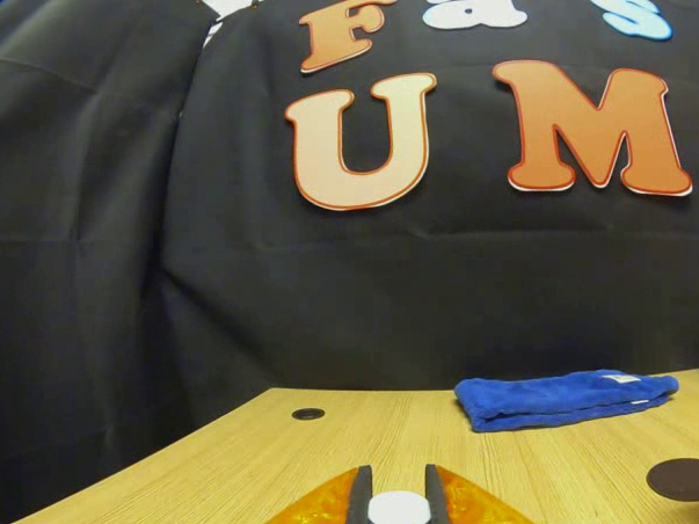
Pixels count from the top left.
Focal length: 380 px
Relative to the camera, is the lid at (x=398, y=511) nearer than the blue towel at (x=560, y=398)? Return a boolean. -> true
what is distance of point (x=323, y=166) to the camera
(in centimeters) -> Roughly 72.7 cm.
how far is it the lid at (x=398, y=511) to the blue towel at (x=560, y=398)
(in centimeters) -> Just about 48.9 cm.
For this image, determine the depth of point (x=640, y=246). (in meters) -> Somewhere near 0.512 m.
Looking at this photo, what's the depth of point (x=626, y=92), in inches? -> Maybe 19.9 in.
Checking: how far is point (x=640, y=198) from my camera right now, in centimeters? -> Point (x=640, y=198) sits about 50.9 cm away.
